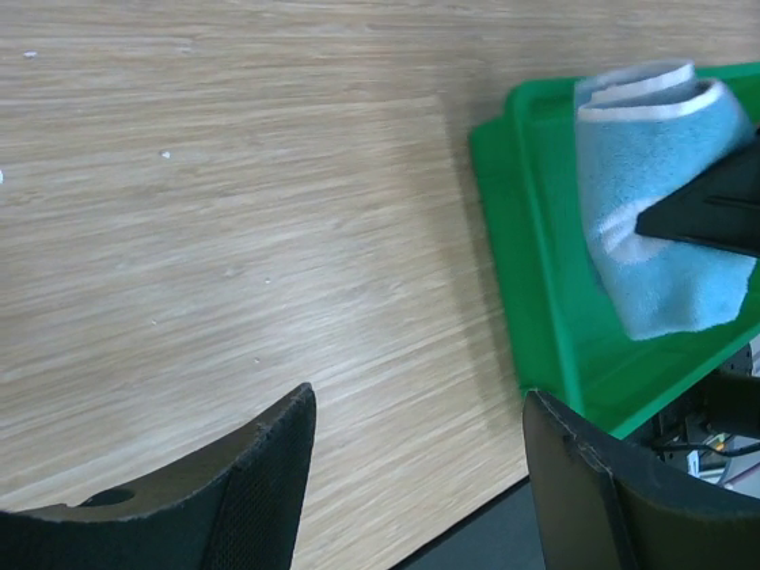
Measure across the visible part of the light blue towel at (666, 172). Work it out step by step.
Actual size ≈ 14.5 cm
Endpoints: (660, 63), (675, 331)
Size in the image = sqrt((675 - 660)^2 + (331 - 63)^2) = 268 px
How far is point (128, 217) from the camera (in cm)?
24.3
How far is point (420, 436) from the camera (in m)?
0.349
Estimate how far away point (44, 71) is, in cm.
22.2
